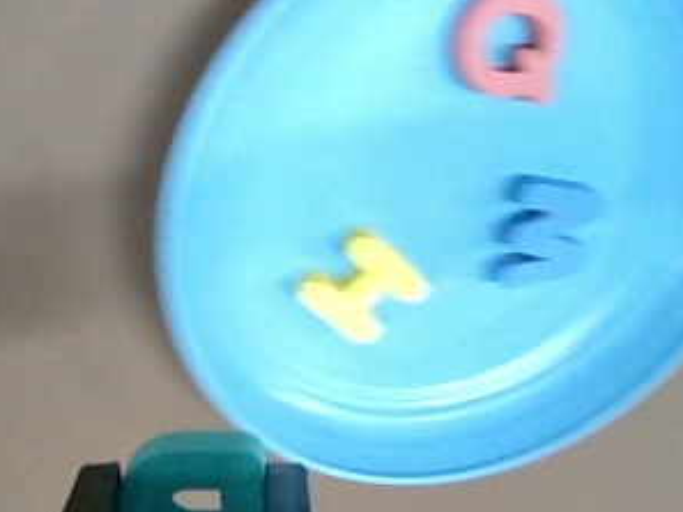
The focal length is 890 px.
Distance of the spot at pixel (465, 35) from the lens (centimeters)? 24.7 centimeters.
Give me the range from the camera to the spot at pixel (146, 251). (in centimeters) 25.8 centimeters.
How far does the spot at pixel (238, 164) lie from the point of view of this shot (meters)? 0.247 meters.
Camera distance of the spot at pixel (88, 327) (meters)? 0.265 meters.
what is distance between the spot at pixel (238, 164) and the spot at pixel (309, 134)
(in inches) 0.9 inches.
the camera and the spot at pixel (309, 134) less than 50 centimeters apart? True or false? True.
